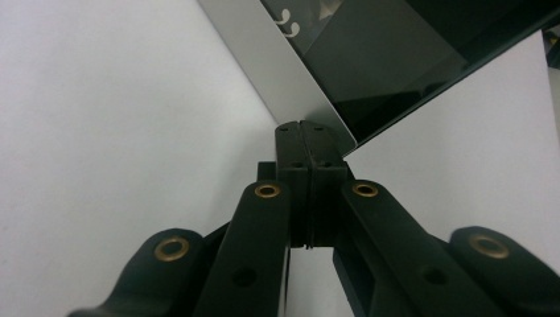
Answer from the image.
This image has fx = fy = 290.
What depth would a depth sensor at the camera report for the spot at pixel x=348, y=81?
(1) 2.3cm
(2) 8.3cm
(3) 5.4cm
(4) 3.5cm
2
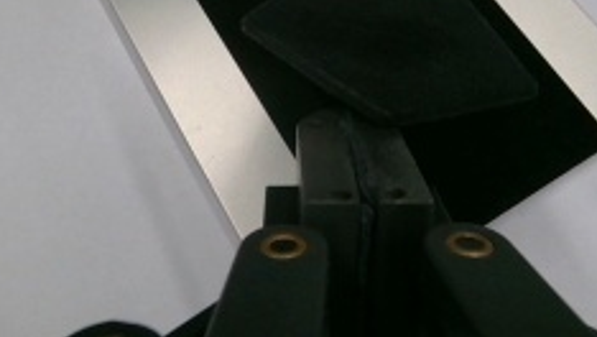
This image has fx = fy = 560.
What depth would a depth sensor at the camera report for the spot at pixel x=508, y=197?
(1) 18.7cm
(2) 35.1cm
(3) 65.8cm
1
